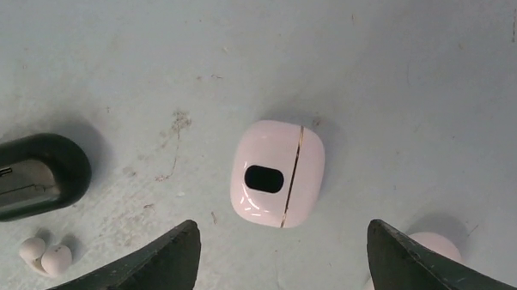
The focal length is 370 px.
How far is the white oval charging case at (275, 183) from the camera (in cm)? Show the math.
Physical span: about 5.2 cm
Edge pixels: (267, 225), (287, 123)
Span in the image = sqrt((287 - 267)^2 + (225 - 123)^2) = 104 px
Depth = focal length * physical span / span in the image = 370 * 5.2 / 104 = 18.5 cm
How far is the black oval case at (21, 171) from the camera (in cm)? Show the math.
Physical span: about 3.8 cm
Edge pixels: (13, 141), (33, 215)
Span in the image = sqrt((33 - 13)^2 + (215 - 141)^2) = 77 px
Depth = focal length * physical span / span in the image = 370 * 3.8 / 77 = 18.3 cm
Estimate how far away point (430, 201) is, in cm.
20.6
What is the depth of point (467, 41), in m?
0.183
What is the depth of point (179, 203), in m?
0.207
